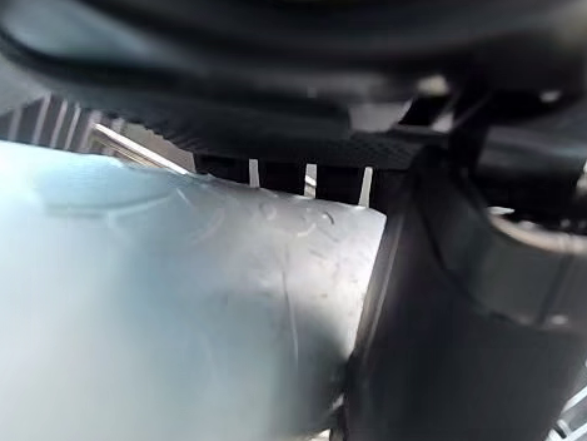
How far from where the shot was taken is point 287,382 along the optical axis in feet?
0.230

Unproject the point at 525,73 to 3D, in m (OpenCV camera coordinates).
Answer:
(0.030, -0.019, 0.049)

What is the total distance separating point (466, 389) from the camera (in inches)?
2.13

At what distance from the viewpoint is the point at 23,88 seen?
0.168 m

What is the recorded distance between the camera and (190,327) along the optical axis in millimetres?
60

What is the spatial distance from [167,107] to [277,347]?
0.044 metres

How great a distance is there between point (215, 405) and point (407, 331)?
34 mm

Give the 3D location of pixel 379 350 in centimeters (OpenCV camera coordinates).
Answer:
(1.5, 2.2, 6.2)

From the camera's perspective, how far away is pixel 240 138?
72 mm

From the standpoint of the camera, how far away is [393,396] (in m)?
0.060

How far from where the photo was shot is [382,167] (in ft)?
0.281

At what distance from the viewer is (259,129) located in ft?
0.217

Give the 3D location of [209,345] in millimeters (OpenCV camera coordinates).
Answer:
(-14, 20, 62)

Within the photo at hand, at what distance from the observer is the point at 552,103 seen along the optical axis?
5.1 cm

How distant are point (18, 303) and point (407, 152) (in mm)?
65

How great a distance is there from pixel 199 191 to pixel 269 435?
1.86 inches

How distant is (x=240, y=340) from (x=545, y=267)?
0.048 metres

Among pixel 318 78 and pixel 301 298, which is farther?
pixel 301 298

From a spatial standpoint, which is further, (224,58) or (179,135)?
(179,135)
